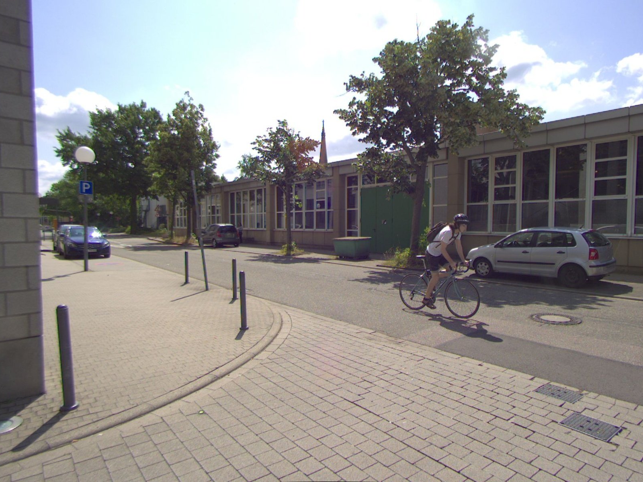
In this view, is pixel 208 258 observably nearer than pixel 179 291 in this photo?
No

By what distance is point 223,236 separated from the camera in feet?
89.6

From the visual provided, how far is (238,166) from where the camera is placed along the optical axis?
64.4 m

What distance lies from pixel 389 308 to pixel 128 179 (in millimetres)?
55451

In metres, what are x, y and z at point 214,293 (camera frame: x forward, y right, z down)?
(8.94, -2.39, 1.12)

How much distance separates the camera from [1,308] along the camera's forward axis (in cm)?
337

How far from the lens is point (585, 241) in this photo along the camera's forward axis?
31.8 feet

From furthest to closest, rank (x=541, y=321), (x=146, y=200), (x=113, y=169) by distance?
(x=146, y=200) → (x=113, y=169) → (x=541, y=321)

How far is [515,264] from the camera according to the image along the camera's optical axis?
10.9m

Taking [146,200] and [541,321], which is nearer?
[541,321]

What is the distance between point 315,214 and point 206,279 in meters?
14.3

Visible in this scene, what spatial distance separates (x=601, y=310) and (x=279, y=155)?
50.2 feet

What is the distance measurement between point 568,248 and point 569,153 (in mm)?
6500

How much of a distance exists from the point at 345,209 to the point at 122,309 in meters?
16.9

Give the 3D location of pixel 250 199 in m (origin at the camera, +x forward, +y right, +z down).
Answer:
(32.37, -5.80, -3.25)

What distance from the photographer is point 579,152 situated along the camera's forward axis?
14.3m

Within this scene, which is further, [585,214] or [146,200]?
[146,200]

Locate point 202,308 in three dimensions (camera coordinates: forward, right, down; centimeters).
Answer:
(705, -210, 115)

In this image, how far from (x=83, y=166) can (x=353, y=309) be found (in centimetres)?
6177

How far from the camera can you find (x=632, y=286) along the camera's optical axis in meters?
9.20

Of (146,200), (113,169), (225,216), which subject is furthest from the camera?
(146,200)

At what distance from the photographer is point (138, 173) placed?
54.5 metres

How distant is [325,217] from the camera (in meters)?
24.3
